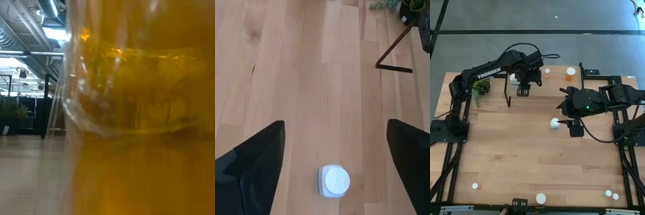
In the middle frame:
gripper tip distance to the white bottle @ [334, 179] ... 24 centimetres
